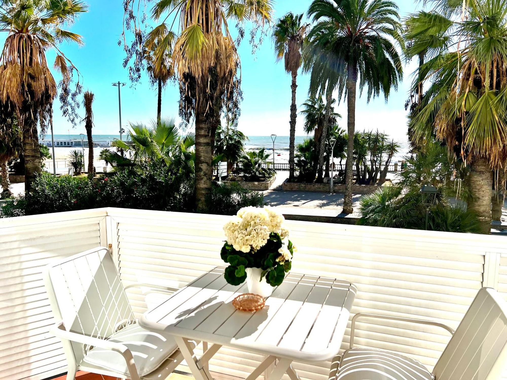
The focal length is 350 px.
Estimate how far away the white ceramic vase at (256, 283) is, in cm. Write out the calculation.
Opposite edges: (246, 268), (267, 297)
Real size ≈ 14.1 cm
Size in the image = √((267 − 246)² + (297 − 268)²) = 36 px
Distance from the camera = focal length × real size ÷ size in the image = 350 × 14.1 ÷ 36 = 137.1 cm
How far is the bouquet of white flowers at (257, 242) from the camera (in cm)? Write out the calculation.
Opposite edges: (266, 206), (266, 283)
Real size ≈ 28.4 cm
Size in the image = 283 − 206 = 77 px
Distance from the camera = focal length × real size ÷ size in the image = 350 × 28.4 ÷ 77 = 129.1 cm
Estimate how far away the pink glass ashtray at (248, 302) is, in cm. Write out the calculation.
Opposite edges: (232, 300), (265, 304)
Real size ≈ 12.5 cm
Size in the image = √((265 − 232)² + (304 − 300)²) = 33 px
Distance from the camera = focal length × real size ÷ size in the image = 350 × 12.5 ÷ 33 = 132.6 cm
